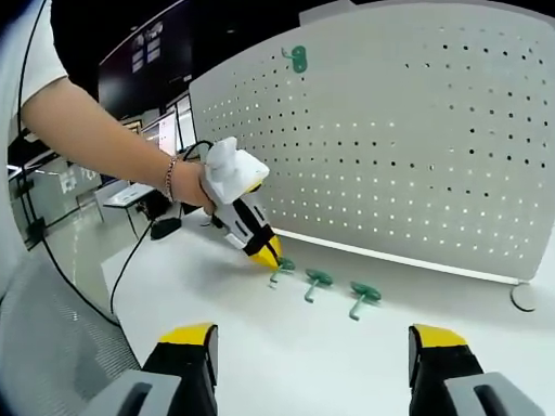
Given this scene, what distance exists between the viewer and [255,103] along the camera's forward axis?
38.5 centimetres

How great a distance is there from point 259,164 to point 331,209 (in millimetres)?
143

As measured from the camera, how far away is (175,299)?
325 millimetres

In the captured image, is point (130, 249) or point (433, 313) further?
point (130, 249)

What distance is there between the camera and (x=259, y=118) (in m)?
0.40

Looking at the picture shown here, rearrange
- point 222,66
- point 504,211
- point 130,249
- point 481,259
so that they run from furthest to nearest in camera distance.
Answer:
1. point 130,249
2. point 222,66
3. point 481,259
4. point 504,211

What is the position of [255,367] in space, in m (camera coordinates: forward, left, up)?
(0.199, 0.029, -0.167)

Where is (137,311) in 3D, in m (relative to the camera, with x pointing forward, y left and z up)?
(0.304, 0.243, -0.166)

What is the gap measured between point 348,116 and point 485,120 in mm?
182

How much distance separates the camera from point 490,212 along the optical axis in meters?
0.19

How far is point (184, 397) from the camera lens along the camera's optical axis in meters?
0.05

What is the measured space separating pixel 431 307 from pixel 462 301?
4.6cm

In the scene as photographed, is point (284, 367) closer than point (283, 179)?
Yes

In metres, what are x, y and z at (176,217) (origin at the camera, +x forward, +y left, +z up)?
(0.707, 0.337, -0.027)

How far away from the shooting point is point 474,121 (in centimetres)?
17.6

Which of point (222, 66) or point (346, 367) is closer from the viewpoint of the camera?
point (346, 367)

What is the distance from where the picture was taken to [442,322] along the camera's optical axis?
18.8 centimetres

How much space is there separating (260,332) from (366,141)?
28.0 centimetres

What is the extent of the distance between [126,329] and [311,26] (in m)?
0.54

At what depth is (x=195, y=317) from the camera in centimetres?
28.3

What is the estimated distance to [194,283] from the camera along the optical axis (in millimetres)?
361

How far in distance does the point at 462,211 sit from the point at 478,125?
0.11m

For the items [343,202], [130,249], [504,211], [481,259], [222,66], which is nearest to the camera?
[504,211]
